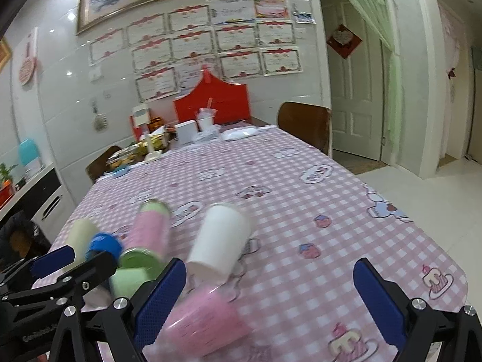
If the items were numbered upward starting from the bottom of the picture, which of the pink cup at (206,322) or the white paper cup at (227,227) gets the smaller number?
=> the pink cup
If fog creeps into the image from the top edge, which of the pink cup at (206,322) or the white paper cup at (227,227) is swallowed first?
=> the white paper cup
